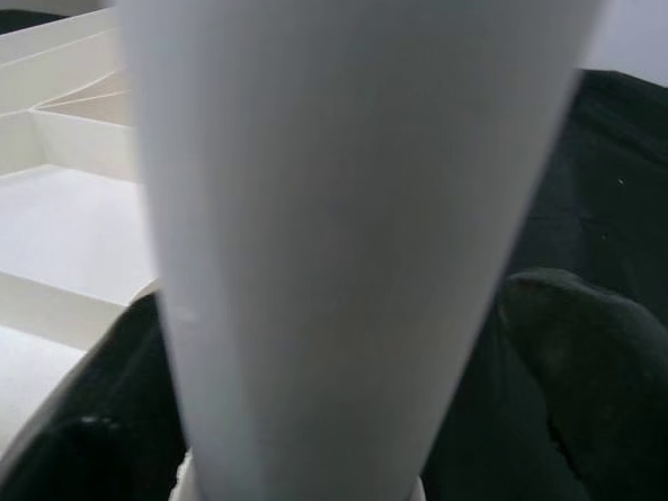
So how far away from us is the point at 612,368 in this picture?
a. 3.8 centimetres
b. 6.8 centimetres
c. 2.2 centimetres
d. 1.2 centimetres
b
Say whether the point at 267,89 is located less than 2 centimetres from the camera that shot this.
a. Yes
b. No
b
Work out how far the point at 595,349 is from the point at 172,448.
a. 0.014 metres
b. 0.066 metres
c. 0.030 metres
b
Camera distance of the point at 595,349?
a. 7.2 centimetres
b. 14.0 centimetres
a
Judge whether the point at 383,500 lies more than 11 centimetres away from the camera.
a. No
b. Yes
a
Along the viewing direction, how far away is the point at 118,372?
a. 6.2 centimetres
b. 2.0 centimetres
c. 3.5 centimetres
a
